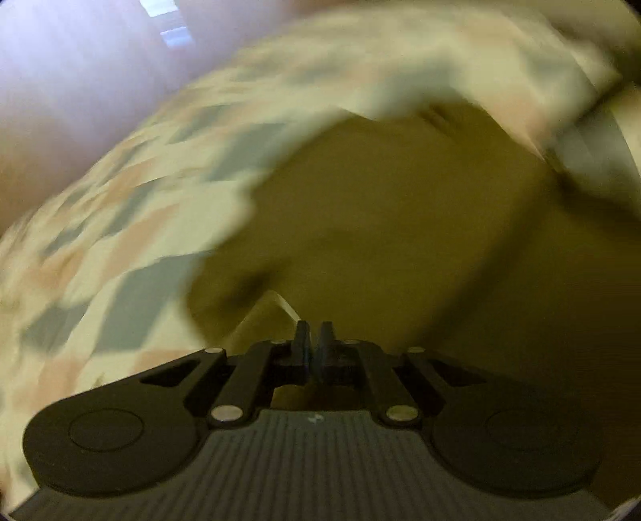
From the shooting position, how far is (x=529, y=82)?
262 mm

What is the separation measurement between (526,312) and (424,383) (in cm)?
11.1

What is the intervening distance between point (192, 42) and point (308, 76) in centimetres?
131.6

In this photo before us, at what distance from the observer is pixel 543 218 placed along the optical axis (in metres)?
0.162

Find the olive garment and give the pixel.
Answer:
(381, 224)

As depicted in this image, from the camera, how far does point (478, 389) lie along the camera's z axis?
0.063 m

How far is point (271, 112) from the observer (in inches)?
16.14

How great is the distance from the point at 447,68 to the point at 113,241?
54.6 cm

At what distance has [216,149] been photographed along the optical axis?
0.398 meters

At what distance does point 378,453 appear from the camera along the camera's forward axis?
4.8 centimetres

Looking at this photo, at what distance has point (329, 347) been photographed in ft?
0.353

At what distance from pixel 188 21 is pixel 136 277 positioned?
5.298ft

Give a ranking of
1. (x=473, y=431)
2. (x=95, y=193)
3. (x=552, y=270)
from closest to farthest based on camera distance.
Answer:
(x=473, y=431) → (x=552, y=270) → (x=95, y=193)

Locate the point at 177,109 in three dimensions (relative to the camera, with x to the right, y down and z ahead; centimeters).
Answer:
(-39.4, -41.4, 68.1)

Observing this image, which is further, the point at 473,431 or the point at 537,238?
the point at 537,238

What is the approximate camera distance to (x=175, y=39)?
1126mm

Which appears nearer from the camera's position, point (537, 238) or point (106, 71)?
point (537, 238)

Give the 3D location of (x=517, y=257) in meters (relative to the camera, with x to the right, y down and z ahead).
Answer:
(0.125, -0.001, 0.157)
